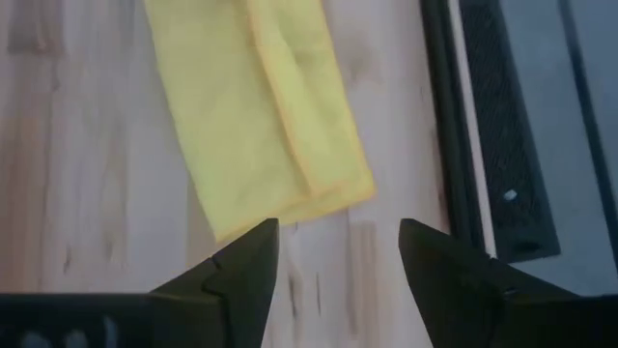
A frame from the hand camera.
[request] my fingertips and the towel seen at (271, 146): how far apart? (in centimetres) A rough figure will do.
[reply] 17 centimetres
